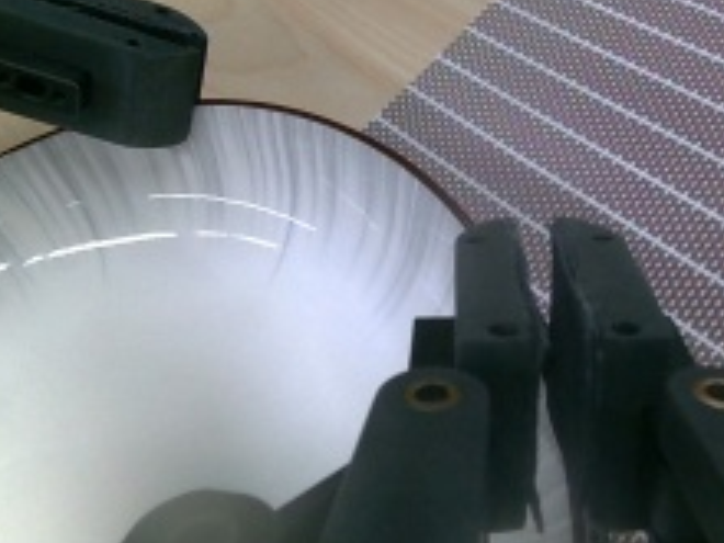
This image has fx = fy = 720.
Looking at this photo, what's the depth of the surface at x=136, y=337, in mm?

189

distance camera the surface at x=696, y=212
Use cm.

15.4

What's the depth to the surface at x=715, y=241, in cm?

15.0

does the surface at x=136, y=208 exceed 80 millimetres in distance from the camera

yep

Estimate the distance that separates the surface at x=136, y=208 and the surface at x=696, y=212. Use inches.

5.2

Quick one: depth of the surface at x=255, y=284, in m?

0.180

